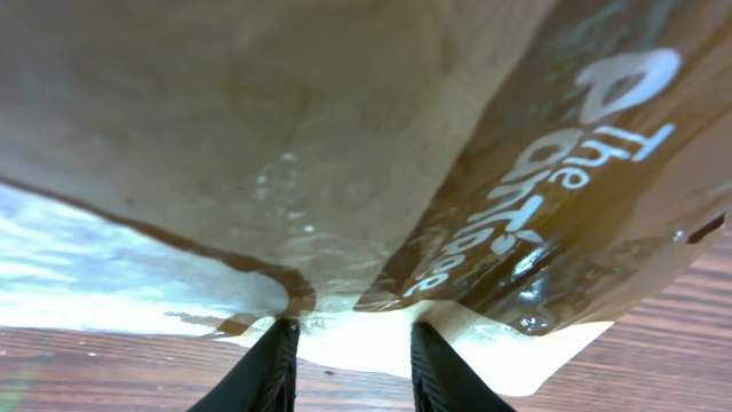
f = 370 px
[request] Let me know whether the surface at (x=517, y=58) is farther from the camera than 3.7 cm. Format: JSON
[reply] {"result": true}
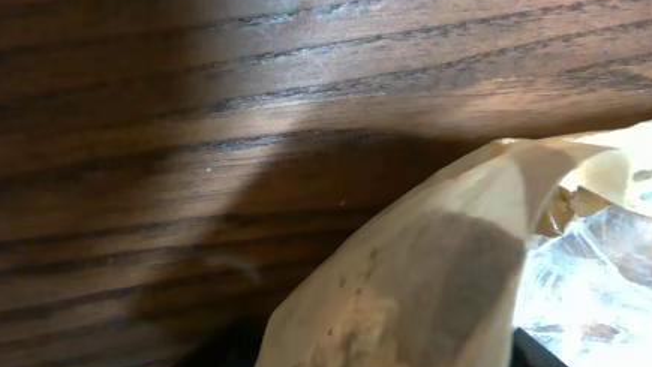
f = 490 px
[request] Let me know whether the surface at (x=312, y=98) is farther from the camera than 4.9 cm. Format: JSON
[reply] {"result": true}
